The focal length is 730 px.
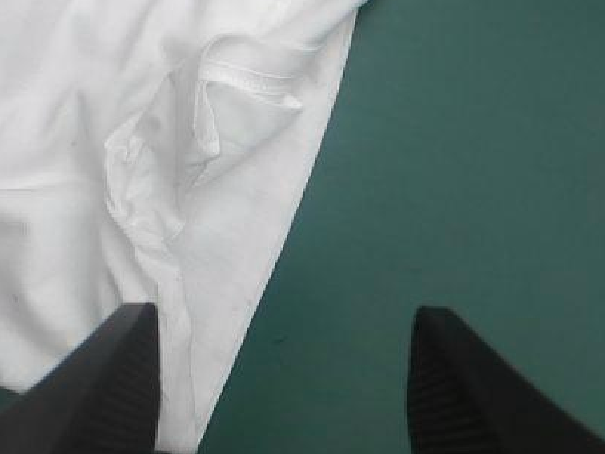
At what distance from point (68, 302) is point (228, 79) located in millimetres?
115

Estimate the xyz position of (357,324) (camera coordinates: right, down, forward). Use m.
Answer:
(0.024, 0.043, 0.328)

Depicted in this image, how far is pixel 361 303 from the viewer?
1.078 ft

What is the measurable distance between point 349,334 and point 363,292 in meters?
0.020

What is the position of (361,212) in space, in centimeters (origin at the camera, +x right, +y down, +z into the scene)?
(2.7, -0.7, 33.0)

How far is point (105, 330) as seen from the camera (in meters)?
0.107

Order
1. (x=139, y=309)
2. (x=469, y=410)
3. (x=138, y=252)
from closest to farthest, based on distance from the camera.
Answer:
(x=469, y=410), (x=139, y=309), (x=138, y=252)

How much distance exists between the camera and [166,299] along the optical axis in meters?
0.293

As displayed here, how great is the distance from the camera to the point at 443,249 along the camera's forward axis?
33.3cm

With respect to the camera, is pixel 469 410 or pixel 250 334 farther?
pixel 250 334

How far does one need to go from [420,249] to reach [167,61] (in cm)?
14.0

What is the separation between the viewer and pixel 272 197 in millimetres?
326

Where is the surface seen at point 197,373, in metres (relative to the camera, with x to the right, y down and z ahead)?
(-0.045, 0.062, 0.316)

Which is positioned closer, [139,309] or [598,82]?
[139,309]

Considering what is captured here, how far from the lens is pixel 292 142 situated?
0.327m

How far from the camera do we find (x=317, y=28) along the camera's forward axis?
0.308 m

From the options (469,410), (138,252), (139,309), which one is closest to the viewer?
(469,410)

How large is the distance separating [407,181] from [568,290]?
8.7cm

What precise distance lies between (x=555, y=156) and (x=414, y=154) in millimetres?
65

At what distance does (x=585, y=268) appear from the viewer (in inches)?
13.32

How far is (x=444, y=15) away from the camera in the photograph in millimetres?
337

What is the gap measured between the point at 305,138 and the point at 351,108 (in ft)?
0.083
